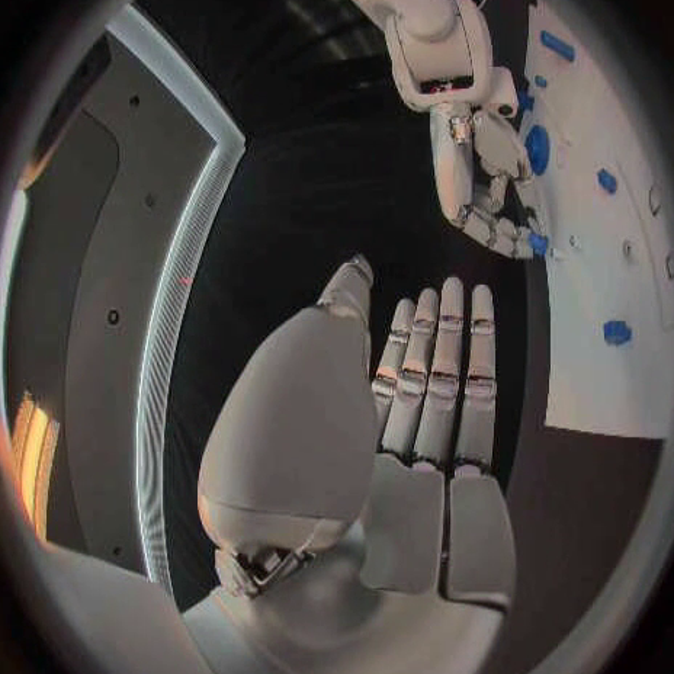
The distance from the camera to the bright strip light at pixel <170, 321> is 1007 mm.
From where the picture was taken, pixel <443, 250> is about 577 mm away.
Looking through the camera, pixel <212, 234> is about 1116 mm away.
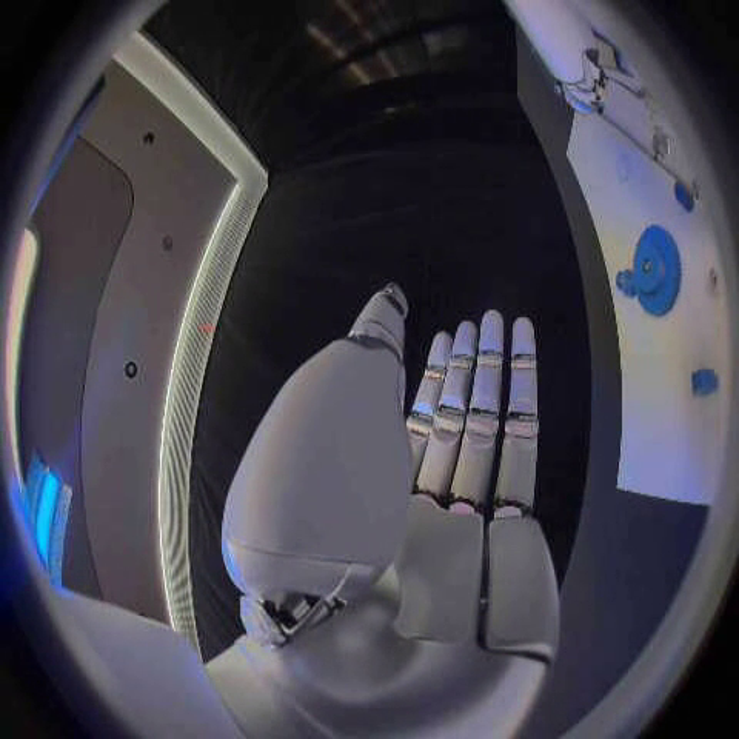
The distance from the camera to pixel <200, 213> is 986 mm.
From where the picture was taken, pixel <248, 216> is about 1216 mm away.
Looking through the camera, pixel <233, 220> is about 1147 mm away.
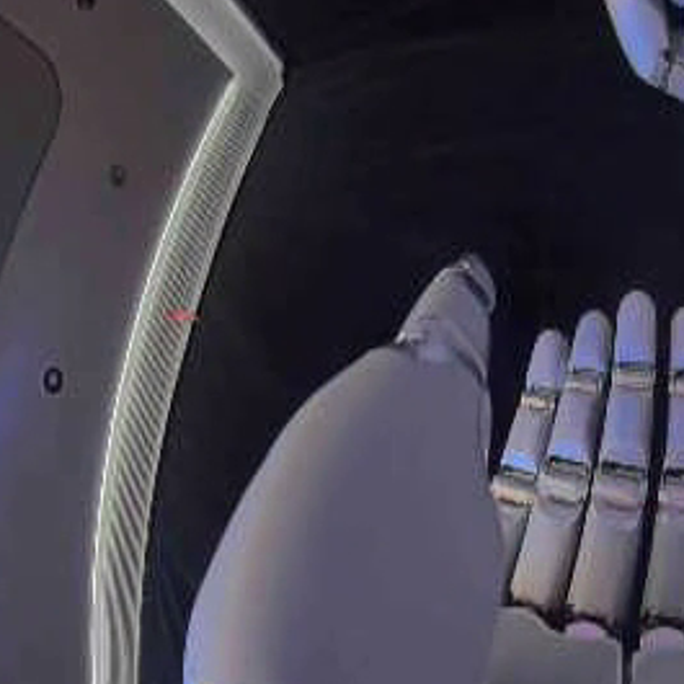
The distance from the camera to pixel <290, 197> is 1184 mm.
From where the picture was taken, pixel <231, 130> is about 1500 mm away.
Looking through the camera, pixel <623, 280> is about 488 mm away.
